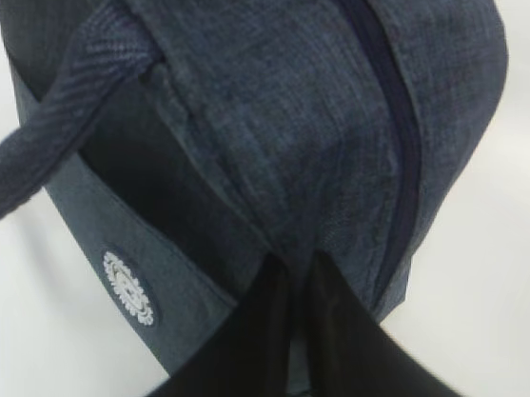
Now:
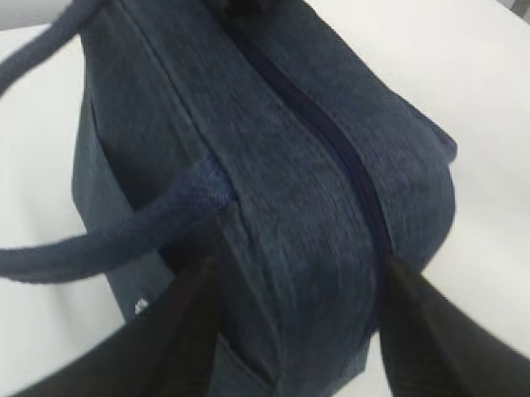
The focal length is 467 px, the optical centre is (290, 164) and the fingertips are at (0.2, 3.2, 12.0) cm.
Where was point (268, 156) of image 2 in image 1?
[215, 9]
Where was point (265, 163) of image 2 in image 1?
[209, 18]
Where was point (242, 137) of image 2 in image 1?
out of view
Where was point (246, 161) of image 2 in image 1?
[178, 12]
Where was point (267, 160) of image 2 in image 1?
[214, 14]
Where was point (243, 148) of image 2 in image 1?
[172, 0]
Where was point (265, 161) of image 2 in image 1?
[211, 15]
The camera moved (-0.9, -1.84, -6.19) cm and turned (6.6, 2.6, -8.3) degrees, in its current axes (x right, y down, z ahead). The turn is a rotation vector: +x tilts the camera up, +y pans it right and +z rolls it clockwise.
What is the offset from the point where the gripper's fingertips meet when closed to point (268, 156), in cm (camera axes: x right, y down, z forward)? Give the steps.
In image 1: (215, 9)
Lens distortion: small
Corrected for the turn = (215, 9) rotated by (-6.6, -2.6, 8.3) degrees = (215, 55)
Disparity in y = 55 − 156 = -101 px
Pixels from centre = 55 − 164 = -109 px
Depth = (focal length × move down − pixels from centre × move ahead) / disparity = (467 × (-1.84) − (-109) × (-6.19)) / (-101) = (-859.28 − 674.71) / (-101) = -1533.99 / (-101) = 15.2 cm
Right of the camera = (x − centre x) × depth / focal length = (268 − 290) × 15.2 / 467 = -0.7 cm
Down from the camera = (y − centre y) × depth / focal length = (156 − 164) × 15.2 / 467 = -0.3 cm
Offset = (right, down, depth) − fingertips = (-0.7, -0.3, 15.2) − (0.2, 3.2, 12.0) = (-0.9, -3.5, 3.2) cm
Is that point where the fingertips would close? no
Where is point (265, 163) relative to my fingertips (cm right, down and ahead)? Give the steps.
In image 1: (209, 18)
Lens distortion: small
Corrected for the turn = (209, 18) rotated by (-6.6, -2.6, 8.3) degrees = (208, 63)
Disparity in y = 63 − 163 = -100 px
Pixels from centre = 63 − 164 = -101 px
Depth = (focal length × move down − pixels from centre × move ahead) / disparity = (467 × (-1.84) − (-101) × (-6.19)) / (-100) = (-859.28 − 625.19) / (-100) = -1484.47 / (-100) = 14.8 cm
Right of the camera = (x − centre x) × depth / focal length = (265 − 290) × 14.8 / 467 = -0.8 cm
Down from the camera = (y − centre y) × depth / focal length = (163 − 164) × 14.8 / 467 = 0.0 cm
Offset = (right, down, depth) − fingertips = (-0.8, 0.0, 14.8) − (0.2, 3.2, 12.0) = (-1.0, -3.2, 2.8) cm
Is that point where the fingertips would close? no
